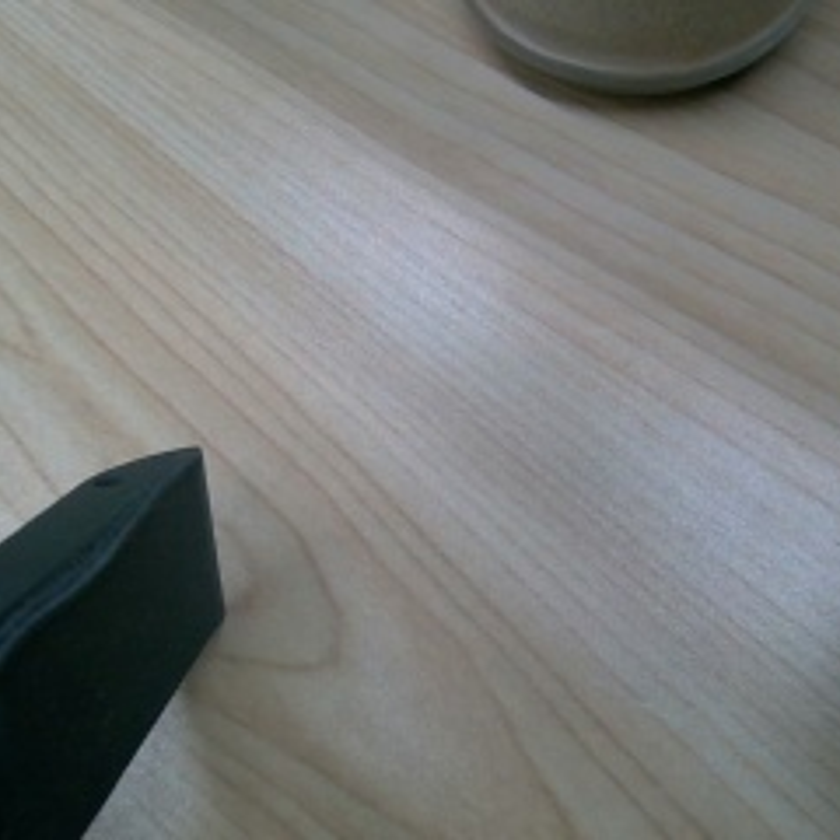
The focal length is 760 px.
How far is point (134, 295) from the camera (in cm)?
10.7
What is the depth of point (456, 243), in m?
0.113
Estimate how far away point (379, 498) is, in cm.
9.4
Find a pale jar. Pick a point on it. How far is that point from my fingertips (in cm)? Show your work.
Where the fingertips would meet: at (573, 464), depth ≈ 11.2 cm
Pale jar: at (635, 43), depth ≈ 12.2 cm
Forward = object depth − fingertip depth = 12.2 − 11.2 = 1.0 cm
Right of the fingertips ≈ 1.1 cm
Down from the fingertips ≈ -6.7 cm
Distance = √(forward² + right² + down²) = √(1.0² + 1.1² + (-6.7)²) = 6.9 cm
